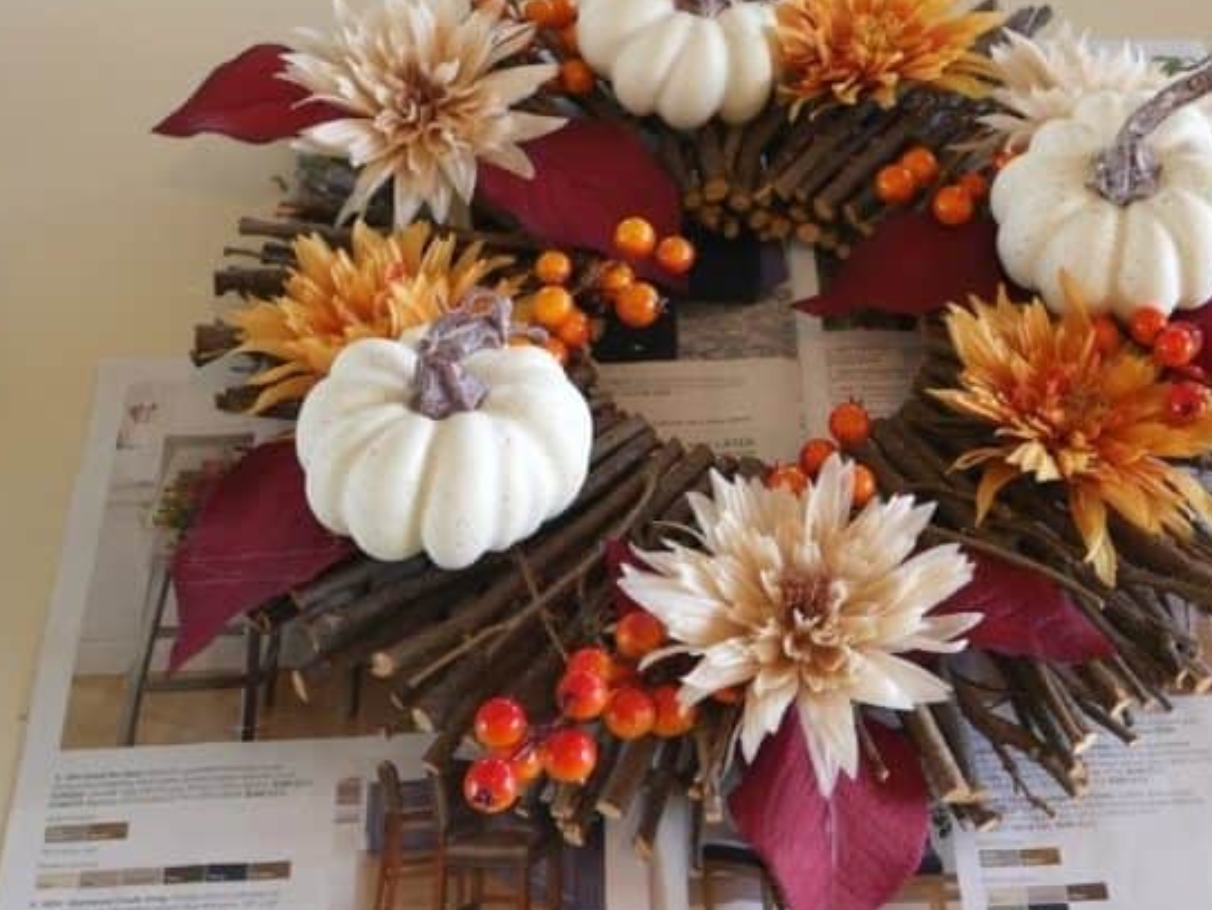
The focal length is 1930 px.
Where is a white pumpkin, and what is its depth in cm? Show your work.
Pixel: (443, 455)
Edges: (300, 457), (591, 446)
Span in pixels = √((591 - 300)² + (457 - 446)²) = 291 px
Real span ≈ 9.4 cm
Distance from the camera = focal length · real span / span in pixels = 1930 · 9.4 / 291 = 62.3 cm
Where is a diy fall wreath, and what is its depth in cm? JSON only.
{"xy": [689, 548], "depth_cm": 63.6}
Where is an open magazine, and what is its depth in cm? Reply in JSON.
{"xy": [345, 868], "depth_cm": 65.4}
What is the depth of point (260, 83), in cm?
76.0
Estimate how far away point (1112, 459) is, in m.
0.647
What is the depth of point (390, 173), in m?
0.715
